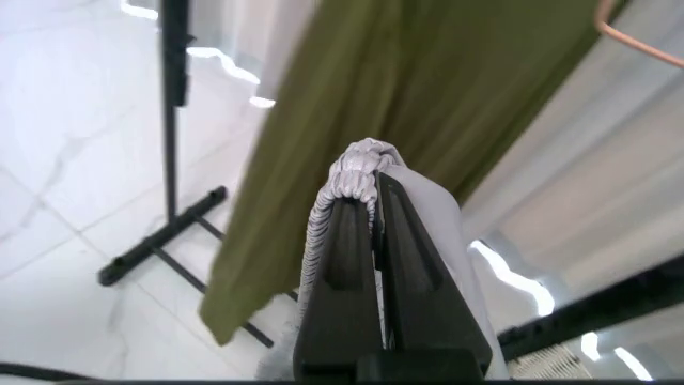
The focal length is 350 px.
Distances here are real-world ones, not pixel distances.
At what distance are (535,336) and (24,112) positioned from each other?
4.613 feet

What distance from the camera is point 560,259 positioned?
120.3cm

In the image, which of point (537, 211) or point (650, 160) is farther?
point (537, 211)

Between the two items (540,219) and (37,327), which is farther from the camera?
(540,219)

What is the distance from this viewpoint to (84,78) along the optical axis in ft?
3.857

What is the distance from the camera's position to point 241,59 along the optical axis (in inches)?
56.90

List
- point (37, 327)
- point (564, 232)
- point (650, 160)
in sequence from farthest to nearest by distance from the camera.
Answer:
point (564, 232) > point (650, 160) > point (37, 327)

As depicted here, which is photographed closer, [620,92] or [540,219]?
[620,92]

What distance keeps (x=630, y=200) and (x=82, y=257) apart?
4.896 feet

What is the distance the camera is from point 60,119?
3.446ft

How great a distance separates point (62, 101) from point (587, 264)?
1.811 m

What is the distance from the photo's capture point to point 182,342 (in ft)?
2.695

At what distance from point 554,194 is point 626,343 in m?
0.652

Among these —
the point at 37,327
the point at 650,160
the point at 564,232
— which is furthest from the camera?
the point at 564,232

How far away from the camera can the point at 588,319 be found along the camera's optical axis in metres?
0.435

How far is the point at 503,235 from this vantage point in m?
1.273

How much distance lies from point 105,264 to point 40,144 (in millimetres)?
436

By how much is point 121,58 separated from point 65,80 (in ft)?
0.721

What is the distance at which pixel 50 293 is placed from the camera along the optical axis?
0.781 m

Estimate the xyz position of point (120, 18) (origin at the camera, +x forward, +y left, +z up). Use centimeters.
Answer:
(142.1, 91.2, 72.1)

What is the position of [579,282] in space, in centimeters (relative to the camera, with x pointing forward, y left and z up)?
(121.4, -84.9, -32.0)

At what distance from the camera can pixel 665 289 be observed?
1.211ft

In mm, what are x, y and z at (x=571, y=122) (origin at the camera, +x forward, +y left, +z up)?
(943, -635, 192)
